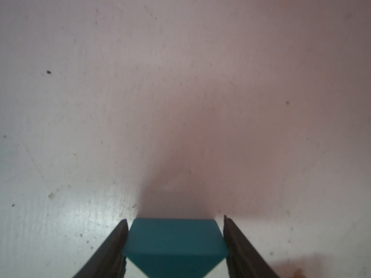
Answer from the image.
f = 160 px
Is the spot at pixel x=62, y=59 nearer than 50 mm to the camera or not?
No
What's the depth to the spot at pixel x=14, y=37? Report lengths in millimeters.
88 mm
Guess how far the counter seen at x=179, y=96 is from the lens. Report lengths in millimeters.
100 mm
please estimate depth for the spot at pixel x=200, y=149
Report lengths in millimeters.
105 mm
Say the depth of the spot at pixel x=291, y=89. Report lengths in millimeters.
108 mm
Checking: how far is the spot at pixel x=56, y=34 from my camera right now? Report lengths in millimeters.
89 mm
